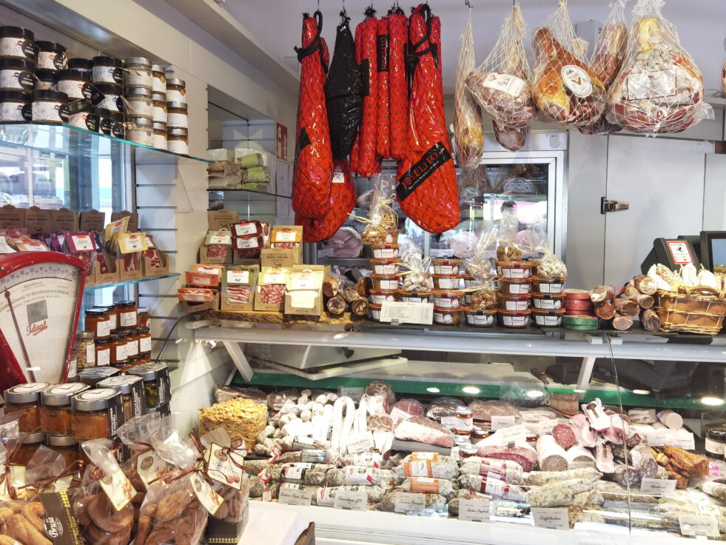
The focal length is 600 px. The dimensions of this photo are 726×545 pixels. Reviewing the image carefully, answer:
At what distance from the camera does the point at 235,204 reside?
3840 millimetres

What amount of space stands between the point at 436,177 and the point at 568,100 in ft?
2.50

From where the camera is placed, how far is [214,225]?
10.7ft

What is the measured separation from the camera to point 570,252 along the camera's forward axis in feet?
14.8

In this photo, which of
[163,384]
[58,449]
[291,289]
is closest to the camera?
[58,449]

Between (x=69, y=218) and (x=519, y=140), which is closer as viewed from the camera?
(x=69, y=218)

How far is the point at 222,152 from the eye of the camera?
345 cm

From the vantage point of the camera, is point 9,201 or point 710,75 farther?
point 710,75

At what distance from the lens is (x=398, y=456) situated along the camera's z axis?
8.14 feet

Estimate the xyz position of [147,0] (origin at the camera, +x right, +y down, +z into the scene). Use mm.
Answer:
(-968, -1223, 2680)

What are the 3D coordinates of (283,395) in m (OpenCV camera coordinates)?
(-0.38, 0.59, 2.87)

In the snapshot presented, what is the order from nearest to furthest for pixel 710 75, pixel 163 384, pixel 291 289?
pixel 163 384 → pixel 291 289 → pixel 710 75

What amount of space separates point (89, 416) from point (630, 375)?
2.01 metres

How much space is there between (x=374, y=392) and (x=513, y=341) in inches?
26.8

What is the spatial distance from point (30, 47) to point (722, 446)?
2.84 metres

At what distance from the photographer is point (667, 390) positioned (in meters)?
2.41

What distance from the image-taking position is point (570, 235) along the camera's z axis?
449cm

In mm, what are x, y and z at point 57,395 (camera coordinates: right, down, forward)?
(-740, 298, 1447)

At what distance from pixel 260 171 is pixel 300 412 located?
1554mm

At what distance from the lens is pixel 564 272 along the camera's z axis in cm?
250

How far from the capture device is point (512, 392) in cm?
261

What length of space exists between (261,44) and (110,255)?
1.71m

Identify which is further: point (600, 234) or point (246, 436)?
point (600, 234)
